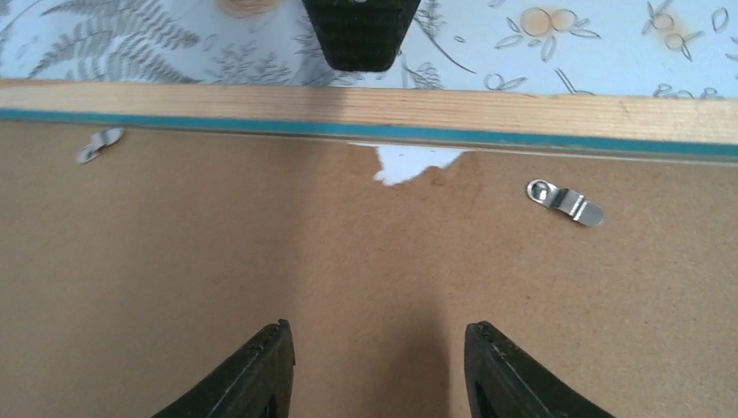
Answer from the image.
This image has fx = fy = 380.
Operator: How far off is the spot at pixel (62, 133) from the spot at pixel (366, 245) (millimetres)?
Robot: 148 millimetres
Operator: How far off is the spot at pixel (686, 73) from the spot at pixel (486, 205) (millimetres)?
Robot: 87 millimetres
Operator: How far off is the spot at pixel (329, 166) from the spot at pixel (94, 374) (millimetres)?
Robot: 112 millimetres
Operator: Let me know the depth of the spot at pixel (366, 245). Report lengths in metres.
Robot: 0.127 metres
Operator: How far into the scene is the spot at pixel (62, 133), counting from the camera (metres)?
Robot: 0.165 metres
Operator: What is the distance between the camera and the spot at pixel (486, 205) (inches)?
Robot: 4.8 inches
